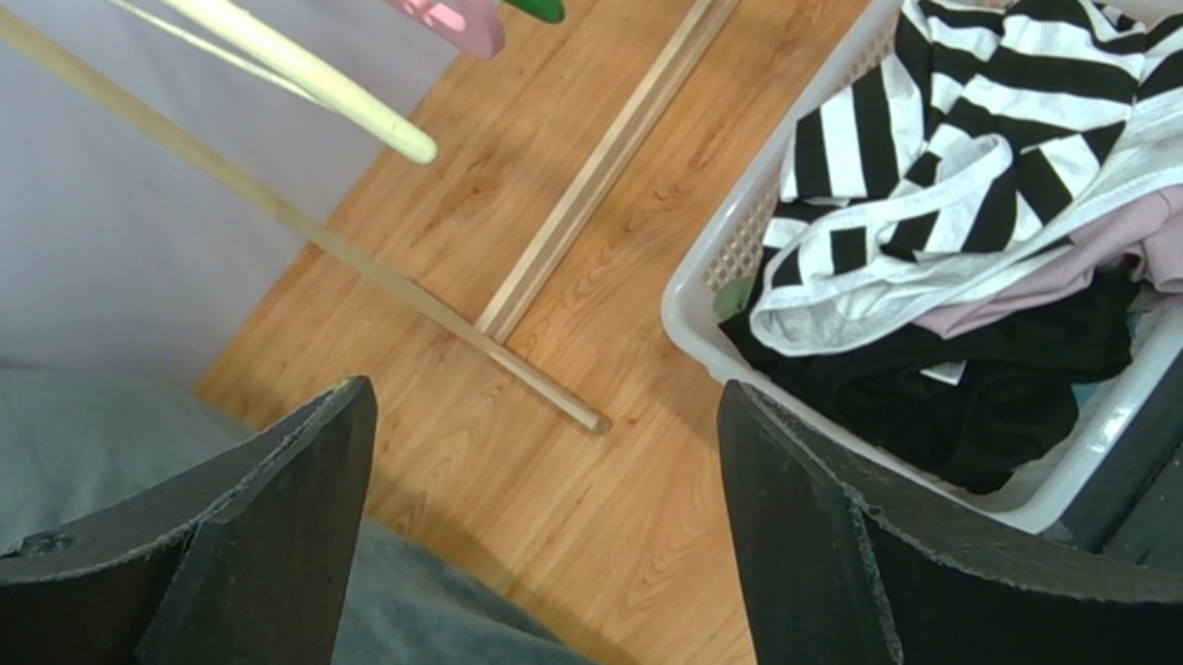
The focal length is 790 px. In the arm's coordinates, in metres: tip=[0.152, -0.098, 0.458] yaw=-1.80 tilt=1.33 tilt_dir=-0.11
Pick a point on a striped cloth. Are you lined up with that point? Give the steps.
Striped cloth: pixel (1042, 109)
Where the gripper would land if lowered vertically: (847, 583)
Gap right in the picture ≈ 0.151 m
Gap up in the picture ≈ 0.227 m
Picture right, in the arm's axes = (cos(yaw), sin(yaw)) = (cos(-1.80), sin(-1.80)) = (-0.227, -0.974)
Picture up, in the arm's axes = (-sin(yaw), cos(yaw)) = (0.974, -0.227)
Move = gap right * picture right + gap up * picture up = 0.151 * (-0.227, -0.974) + 0.227 * (0.974, -0.227) = (0.187, -0.199) m
Goal = tip + move = (0.152, -0.098) + (0.187, -0.199) = (0.339, -0.297) m
Distance to move = sqrt(0.187^2 + (-0.199)^2) = 0.273 m
Lined up (within 0.02 m)? 0.273 >= 0.02, so no
